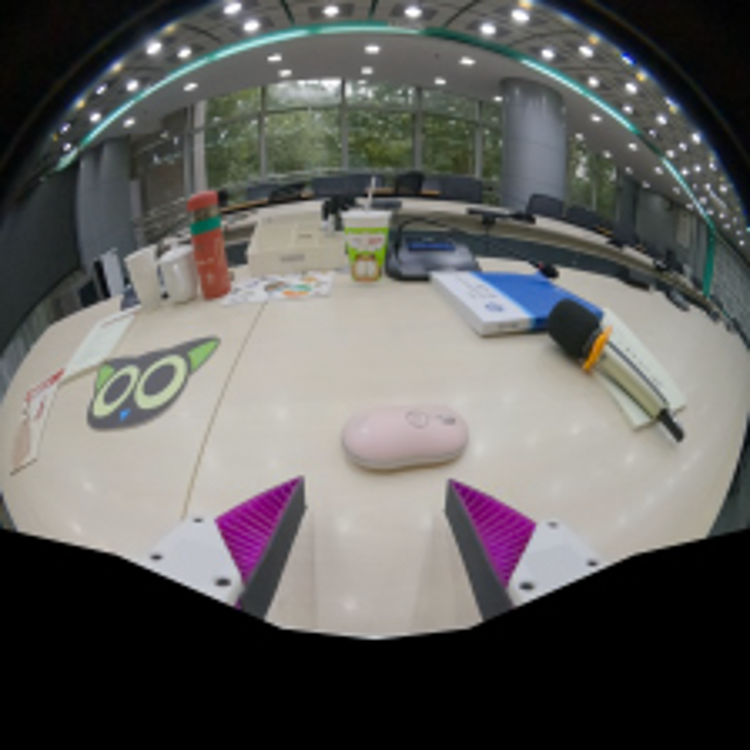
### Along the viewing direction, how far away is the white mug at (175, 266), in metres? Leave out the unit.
0.440

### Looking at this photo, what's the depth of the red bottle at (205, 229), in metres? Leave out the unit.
0.427

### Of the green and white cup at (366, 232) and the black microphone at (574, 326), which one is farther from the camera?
green and white cup

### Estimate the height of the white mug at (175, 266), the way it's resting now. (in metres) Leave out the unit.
0.111

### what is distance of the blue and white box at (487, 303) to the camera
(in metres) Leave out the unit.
0.419

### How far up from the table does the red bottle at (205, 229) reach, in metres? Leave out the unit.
0.199

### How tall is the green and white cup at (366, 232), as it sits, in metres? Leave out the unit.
0.128

